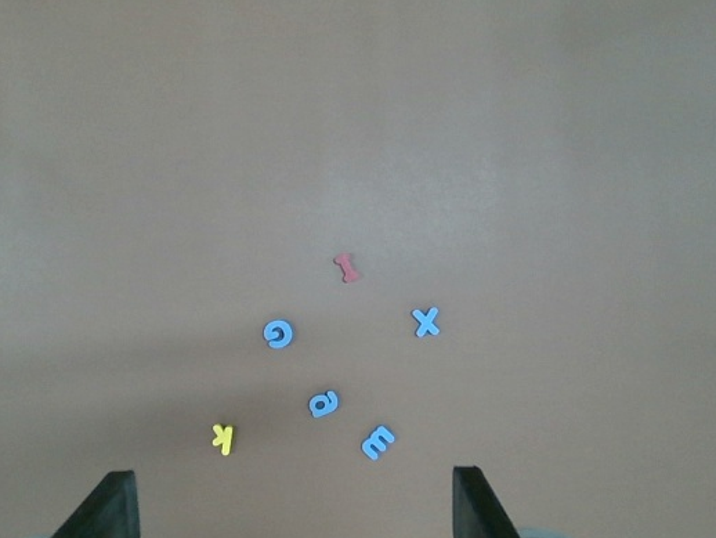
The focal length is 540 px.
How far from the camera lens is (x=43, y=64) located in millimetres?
587

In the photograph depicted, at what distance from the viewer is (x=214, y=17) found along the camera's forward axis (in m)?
0.598

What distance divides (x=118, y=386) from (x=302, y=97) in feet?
1.283

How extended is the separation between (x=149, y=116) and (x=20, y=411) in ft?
1.215

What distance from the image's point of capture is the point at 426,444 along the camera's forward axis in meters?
0.622

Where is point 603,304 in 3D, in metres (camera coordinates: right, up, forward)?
(0.283, -0.042, 0.629)

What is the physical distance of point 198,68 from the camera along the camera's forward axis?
0.598 meters

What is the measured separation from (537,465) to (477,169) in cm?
35.1

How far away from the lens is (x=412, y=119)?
24.10 inches

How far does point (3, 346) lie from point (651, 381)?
2.467 feet

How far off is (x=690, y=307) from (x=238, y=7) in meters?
0.621

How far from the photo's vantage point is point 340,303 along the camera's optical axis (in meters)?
0.613

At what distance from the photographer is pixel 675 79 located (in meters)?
0.627

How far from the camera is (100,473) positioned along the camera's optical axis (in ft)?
1.960

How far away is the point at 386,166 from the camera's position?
0.612m

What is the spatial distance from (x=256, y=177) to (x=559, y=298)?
0.373 meters

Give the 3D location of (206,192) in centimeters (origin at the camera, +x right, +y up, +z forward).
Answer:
(-17.2, 8.6, 60.1)

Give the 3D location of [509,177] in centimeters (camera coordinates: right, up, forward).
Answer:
(17.2, 10.4, 62.0)
